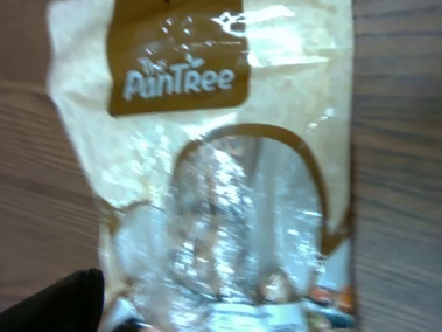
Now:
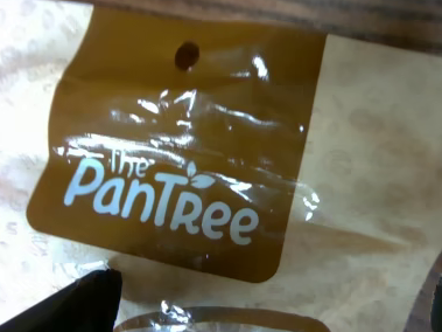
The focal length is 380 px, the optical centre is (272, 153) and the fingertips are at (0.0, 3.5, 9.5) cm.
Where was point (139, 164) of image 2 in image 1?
[160, 65]
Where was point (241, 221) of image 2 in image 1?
[223, 77]
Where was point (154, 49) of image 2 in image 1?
out of view
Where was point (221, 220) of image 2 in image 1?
[212, 80]
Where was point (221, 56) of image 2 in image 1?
out of view
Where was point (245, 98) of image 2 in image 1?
[204, 4]
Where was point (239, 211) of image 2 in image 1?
[221, 72]
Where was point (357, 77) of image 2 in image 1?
out of view
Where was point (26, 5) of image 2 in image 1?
[78, 2]
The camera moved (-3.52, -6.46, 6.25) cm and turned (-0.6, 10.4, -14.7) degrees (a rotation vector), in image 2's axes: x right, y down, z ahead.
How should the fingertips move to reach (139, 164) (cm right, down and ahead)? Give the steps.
Same point in image 1: (160, 65)
Lens distortion: small
Without the rotation = (160, 65) rotated by (0.6, -10.4, 14.7) degrees = (110, 18)
Disparity in y = 18 - 164 = -146 px
Pixels from centre = 18 - 153 = -135 px
Depth = (focal length * move down - pixels from centre * move ahead) / disparity = (380 * (-6.46) - (-135) * 6.25) / (-146) = (-2454.8 - (-843.75)) / (-146) = -1611.05 / (-146) = 11.0 cm
Right of the camera = (x - centre x) * depth / focal length = (139 - 272) * 11.0 / 380 = -3.9 cm
Down from the camera = (y - centre y) * depth / focal length = (164 - 153) * 11.0 / 380 = 0.3 cm
Offset = (right, down, depth) - fingertips = (-3.9, 0.3, 11.0) - (0.0, 3.5, 9.5) = (-3.9, -3.2, 1.5) cm
Is that point where the fingertips would close? no
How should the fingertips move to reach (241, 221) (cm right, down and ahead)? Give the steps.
Same point in image 1: (223, 77)
Lens distortion: small
Without the rotation = (223, 77) rotated by (0.6, -10.4, 14.7) degrees = (174, 51)
Disparity in y = 51 - 221 = -170 px
Pixels from centre = 51 - 153 = -102 px
Depth = (focal length * move down - pixels from centre * move ahead) / disparity = (380 * (-6.46) - (-102) * 6.25) / (-170) = (-2454.8 - (-637.5)) / (-170) = -1817.3 / (-170) = 10.7 cm
Right of the camera = (x - centre x) * depth / focal length = (241 - 272) * 10.7 / 380 = -0.9 cm
Down from the camera = (y - centre y) * depth / focal length = (221 - 153) * 10.7 / 380 = 1.9 cm
Offset = (right, down, depth) - fingertips = (-0.9, 1.9, 10.7) - (0.0, 3.5, 9.5) = (-0.9, -1.6, 1.2) cm
Is that point where the fingertips would close? no
